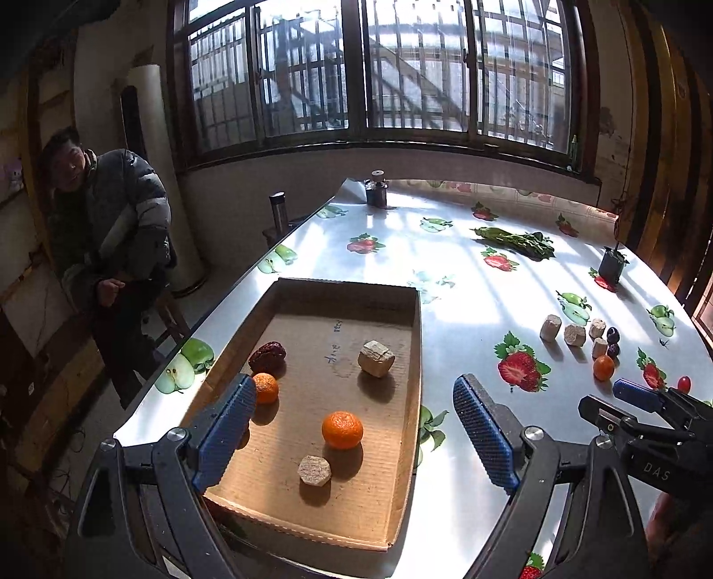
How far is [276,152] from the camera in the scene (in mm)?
1360

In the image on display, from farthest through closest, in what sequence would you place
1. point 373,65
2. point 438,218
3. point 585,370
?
point 373,65 → point 438,218 → point 585,370

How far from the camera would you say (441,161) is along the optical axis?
118.1cm

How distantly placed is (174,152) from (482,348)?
2149mm

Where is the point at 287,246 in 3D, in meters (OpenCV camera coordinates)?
(-0.131, -0.104, 0.507)

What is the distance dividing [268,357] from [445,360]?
0.658 ft

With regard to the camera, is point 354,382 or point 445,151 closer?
point 354,382

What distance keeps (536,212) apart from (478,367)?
0.597 m

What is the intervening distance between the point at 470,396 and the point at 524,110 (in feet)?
5.191

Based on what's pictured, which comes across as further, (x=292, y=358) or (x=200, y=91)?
(x=200, y=91)

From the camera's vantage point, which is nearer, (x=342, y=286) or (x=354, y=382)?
(x=354, y=382)

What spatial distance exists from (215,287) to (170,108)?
1416 millimetres

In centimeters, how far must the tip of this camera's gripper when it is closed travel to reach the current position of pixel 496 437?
7.5

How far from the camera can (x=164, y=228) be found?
78.4 centimetres

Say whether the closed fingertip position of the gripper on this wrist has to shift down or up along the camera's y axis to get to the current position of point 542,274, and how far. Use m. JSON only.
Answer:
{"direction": "up", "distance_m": 0.084}

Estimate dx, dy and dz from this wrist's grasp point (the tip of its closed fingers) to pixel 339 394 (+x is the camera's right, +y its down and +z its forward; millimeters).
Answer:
(-16, 62, 138)

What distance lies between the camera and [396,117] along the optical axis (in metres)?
1.238

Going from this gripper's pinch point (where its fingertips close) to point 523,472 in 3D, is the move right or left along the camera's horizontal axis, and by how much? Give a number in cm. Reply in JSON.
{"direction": "right", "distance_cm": 4.8}

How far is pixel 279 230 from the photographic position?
1.260 metres

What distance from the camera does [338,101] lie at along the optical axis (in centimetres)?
124.1

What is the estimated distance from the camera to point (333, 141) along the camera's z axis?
1.322 meters

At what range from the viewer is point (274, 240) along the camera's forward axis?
1.281 meters

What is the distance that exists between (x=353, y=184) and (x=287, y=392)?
2.165ft

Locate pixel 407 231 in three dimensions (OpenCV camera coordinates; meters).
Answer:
(0.115, -0.151, 0.581)

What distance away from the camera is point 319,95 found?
1236 mm

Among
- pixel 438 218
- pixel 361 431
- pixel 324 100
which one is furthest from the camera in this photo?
pixel 324 100

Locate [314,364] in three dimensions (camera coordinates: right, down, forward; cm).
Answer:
(-4.6, 7.3, 30.2)
